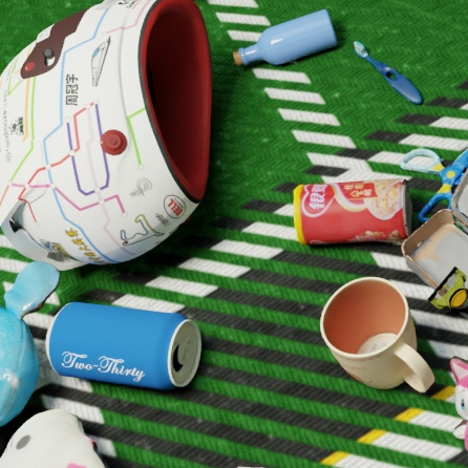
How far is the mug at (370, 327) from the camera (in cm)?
92.4
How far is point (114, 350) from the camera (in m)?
0.966
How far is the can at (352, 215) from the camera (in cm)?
104.1
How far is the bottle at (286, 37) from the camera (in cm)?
121.5
